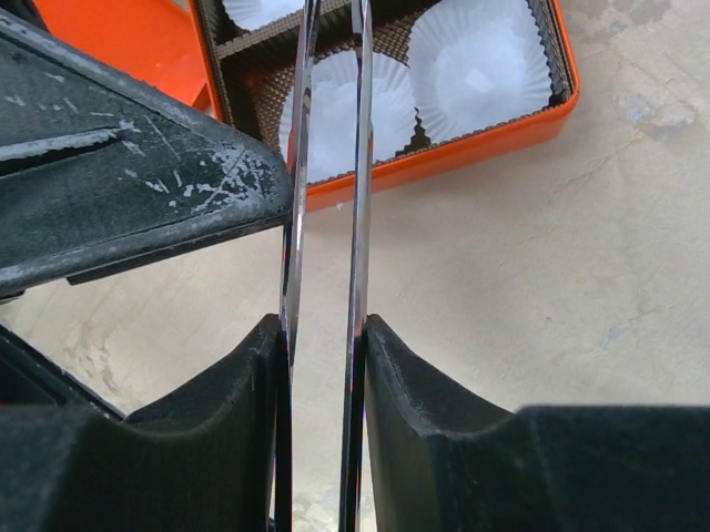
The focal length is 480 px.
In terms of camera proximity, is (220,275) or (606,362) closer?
(606,362)

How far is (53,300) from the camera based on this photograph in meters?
0.399

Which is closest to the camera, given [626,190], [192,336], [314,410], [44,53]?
[44,53]

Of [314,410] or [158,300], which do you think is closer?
[314,410]

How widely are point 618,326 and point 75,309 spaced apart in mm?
405

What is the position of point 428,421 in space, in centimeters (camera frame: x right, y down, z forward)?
(1.0, 2.2, 6.9)

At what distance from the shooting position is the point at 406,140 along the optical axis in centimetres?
29.0

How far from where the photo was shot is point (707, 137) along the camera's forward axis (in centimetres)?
27.9

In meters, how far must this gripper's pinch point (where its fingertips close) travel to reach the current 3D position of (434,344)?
0.184

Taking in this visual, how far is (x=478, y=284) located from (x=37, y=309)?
37.0cm

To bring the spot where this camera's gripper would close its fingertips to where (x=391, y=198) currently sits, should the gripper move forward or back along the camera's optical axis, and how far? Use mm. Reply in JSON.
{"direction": "forward", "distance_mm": 175}

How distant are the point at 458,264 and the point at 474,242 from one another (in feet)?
0.056

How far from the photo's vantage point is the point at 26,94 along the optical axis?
0.087m

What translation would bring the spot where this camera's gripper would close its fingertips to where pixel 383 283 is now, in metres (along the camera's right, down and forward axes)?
(0.029, -0.006, 0.178)

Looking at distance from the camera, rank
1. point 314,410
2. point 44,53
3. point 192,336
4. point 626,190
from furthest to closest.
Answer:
point 192,336 → point 314,410 → point 626,190 → point 44,53

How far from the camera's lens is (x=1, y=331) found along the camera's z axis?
1.359 ft

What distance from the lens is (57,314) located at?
0.398 m

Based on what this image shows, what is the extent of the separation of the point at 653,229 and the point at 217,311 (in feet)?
0.953

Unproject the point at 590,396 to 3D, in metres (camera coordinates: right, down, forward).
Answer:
(0.142, 0.079, 0.296)

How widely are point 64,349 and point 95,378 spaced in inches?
1.57

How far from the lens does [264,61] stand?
1.033ft

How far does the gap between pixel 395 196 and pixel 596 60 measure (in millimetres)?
141

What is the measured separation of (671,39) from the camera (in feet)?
0.925

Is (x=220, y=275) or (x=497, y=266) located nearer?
(x=497, y=266)

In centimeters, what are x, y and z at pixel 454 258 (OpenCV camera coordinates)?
(6.3, -0.4, 31.4)

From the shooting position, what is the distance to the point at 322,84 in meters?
0.320

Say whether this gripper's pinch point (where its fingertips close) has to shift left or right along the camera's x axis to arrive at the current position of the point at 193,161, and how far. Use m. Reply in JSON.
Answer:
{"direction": "left", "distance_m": 0.021}
